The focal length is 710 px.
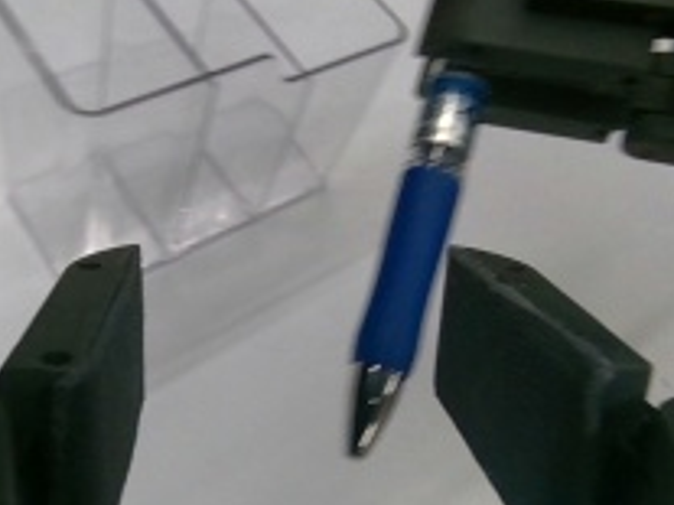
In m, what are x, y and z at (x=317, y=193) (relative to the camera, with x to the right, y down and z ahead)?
(-0.010, -0.026, 0.316)

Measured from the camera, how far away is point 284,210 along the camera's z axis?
30.6 cm

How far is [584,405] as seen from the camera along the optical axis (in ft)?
0.256

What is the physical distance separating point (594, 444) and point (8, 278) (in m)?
0.227

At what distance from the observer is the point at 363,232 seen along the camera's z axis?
311 mm

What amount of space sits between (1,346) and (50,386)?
0.194 meters

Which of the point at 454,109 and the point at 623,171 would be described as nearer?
the point at 454,109

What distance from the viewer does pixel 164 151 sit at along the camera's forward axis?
0.692 feet

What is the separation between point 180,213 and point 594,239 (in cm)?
20.4

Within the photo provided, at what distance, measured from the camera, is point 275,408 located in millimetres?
256

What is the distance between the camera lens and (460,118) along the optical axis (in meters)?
0.146

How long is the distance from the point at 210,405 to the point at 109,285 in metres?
0.173

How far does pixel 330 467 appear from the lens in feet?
0.823

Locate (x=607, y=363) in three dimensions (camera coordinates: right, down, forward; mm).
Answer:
(28, 12, 78)

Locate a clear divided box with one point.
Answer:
(183, 102)

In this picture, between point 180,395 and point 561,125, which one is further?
point 180,395

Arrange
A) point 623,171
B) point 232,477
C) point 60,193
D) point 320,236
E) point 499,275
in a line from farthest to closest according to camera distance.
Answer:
point 623,171 → point 320,236 → point 232,477 → point 60,193 → point 499,275

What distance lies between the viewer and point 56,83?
6.89 inches
